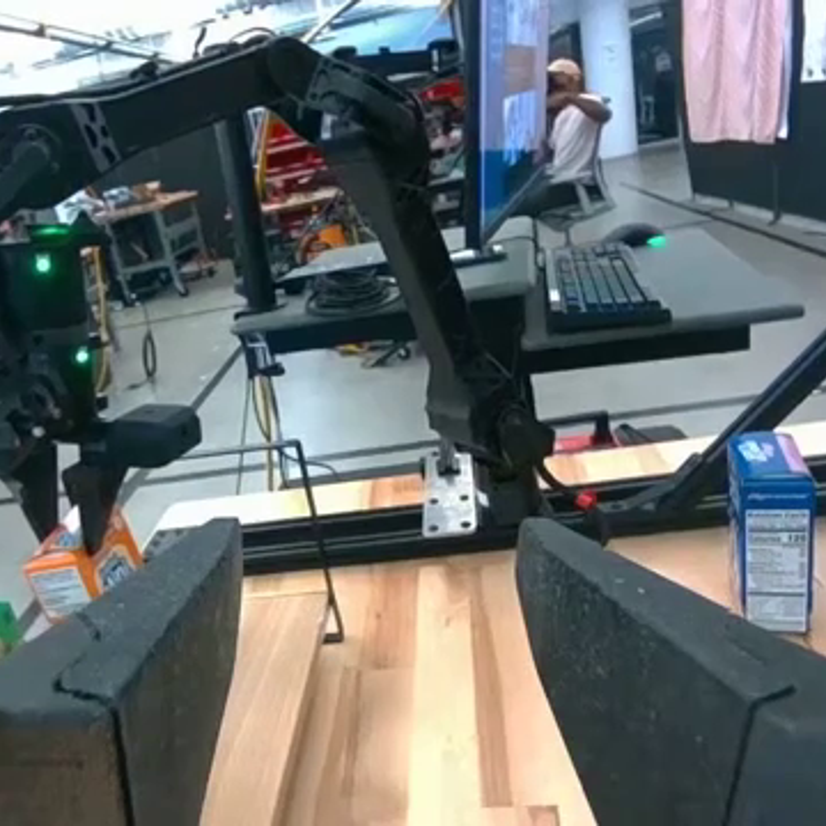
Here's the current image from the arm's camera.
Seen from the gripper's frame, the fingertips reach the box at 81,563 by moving 17 cm left, 20 cm down and 33 cm forward.
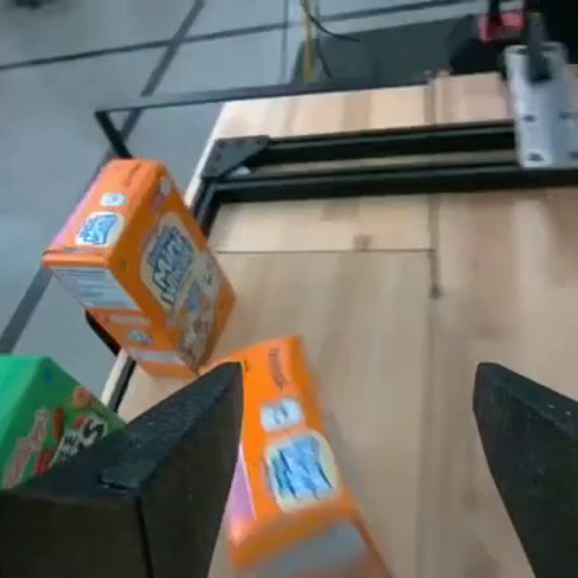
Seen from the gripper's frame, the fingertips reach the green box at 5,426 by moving 13 cm left, 6 cm down and 8 cm forward.
